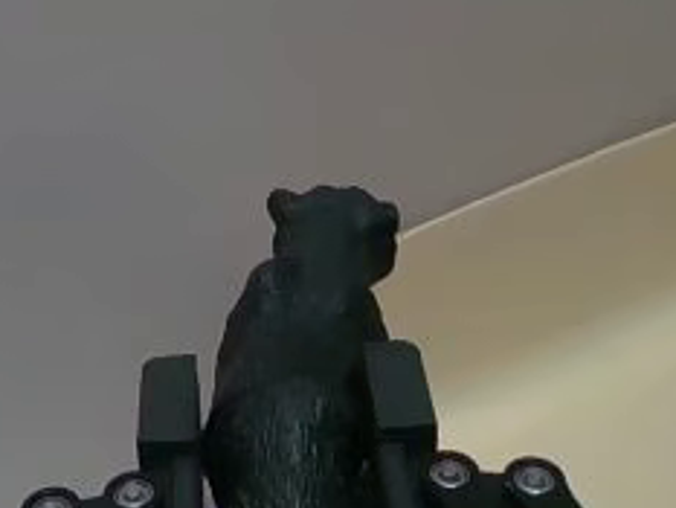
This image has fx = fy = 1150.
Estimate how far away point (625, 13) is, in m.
0.361
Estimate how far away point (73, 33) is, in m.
0.276
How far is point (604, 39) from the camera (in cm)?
36.3
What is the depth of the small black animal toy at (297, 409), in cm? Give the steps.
Actual size ≈ 2.2 cm
Endpoints: (214, 406), (370, 413)
Size in the image = √((370 - 214)² + (413 - 406)²) = 156 px
Distance from the camera = focal length · actual size / size in the image = 1150 · 2.2 / 156 = 16.2 cm
